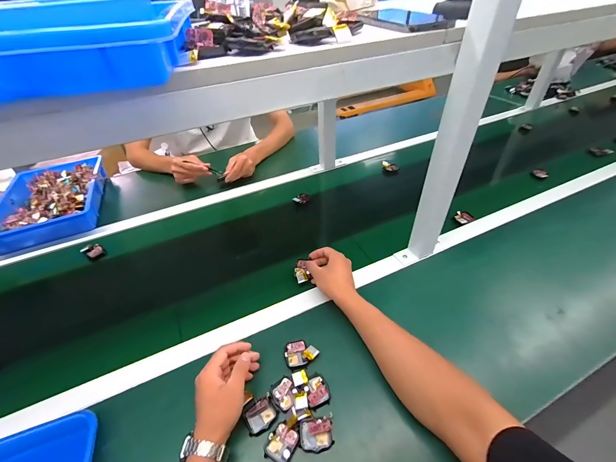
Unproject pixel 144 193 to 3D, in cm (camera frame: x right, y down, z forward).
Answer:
(-57.7, -13.4, 101.0)

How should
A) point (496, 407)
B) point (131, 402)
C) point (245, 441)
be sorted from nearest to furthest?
point (496, 407)
point (245, 441)
point (131, 402)

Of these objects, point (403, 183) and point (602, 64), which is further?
point (602, 64)

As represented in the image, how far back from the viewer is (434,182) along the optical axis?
1.695ft

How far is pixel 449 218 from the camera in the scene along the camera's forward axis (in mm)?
703

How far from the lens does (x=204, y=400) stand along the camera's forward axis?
384 millimetres

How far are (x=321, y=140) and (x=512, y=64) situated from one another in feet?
4.27

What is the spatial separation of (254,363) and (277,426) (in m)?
0.10

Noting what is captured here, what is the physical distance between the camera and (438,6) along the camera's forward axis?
1.422 ft

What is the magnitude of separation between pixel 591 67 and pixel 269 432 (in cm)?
190.3

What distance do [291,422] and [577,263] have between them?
0.89m

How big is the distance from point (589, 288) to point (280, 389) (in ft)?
2.91

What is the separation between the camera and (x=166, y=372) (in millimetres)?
504

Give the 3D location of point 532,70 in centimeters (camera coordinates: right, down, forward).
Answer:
(101.7, -73.0, 129.8)

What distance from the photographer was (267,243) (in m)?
1.26

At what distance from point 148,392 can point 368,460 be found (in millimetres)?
369

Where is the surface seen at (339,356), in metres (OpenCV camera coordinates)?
(0.051, 0.203, 0.463)

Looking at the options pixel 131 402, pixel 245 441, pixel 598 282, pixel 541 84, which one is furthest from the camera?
pixel 541 84

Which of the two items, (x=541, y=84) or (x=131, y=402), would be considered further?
(x=541, y=84)

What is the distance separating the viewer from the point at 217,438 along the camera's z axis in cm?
36.0

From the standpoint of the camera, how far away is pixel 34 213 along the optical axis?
73.1 cm

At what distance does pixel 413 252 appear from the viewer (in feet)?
2.03

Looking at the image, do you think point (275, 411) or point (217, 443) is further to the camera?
point (275, 411)
